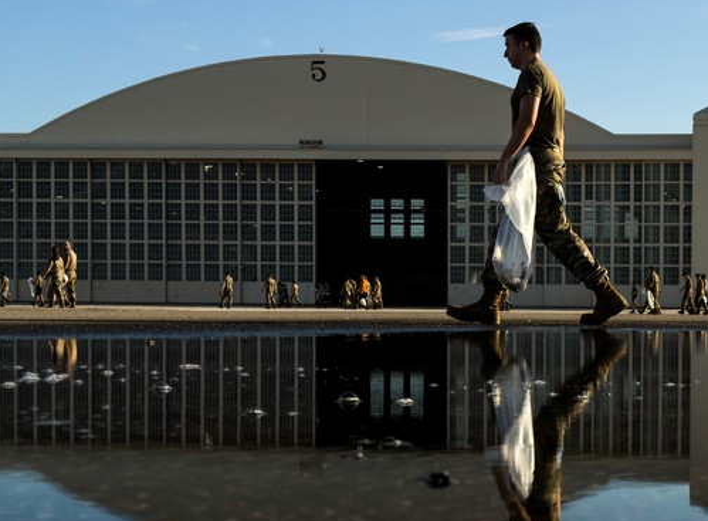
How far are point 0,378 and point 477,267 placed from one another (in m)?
43.5

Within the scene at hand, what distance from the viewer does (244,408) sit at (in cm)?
526

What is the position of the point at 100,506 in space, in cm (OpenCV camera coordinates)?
(-65, 63, 297)

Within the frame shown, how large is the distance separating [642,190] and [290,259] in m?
15.9

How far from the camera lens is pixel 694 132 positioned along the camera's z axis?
1851 inches

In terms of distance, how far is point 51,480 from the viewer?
11.0 feet

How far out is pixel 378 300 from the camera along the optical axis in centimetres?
4304

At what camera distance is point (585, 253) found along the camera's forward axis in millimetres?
10996

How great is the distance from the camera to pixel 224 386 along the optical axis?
629cm

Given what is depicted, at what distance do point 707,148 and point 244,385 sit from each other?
144 ft

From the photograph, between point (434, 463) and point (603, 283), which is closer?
point (434, 463)

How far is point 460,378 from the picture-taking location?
22.6ft

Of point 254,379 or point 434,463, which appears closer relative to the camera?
point 434,463

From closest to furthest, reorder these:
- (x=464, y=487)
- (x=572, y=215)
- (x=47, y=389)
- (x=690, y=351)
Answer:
(x=464, y=487)
(x=47, y=389)
(x=690, y=351)
(x=572, y=215)

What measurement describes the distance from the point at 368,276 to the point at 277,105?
8.78 m

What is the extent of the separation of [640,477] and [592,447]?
600 millimetres

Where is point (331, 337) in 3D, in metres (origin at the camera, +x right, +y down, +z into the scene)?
(-0.23, 0.80, 11.75)

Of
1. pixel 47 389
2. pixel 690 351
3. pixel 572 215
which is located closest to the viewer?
pixel 47 389

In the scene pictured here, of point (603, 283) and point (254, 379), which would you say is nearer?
point (254, 379)

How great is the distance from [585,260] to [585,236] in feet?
124

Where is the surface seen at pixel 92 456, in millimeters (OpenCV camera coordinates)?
(-862, 647, 3804)

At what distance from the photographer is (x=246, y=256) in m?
49.3

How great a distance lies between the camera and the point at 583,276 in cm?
1134
